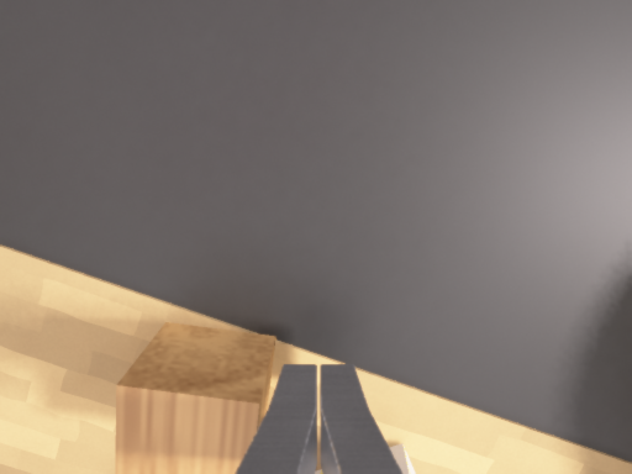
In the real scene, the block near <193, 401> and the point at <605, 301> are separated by 11.1 cm, point to point.
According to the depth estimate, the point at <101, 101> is 11.8 cm from the camera.
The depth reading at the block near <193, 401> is 10.2 cm.
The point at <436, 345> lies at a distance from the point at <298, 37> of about 9.0 cm.
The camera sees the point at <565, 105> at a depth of 11.5 cm.
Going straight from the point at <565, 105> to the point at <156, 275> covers 11.6 cm.
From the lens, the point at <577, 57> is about 11.2 cm away.
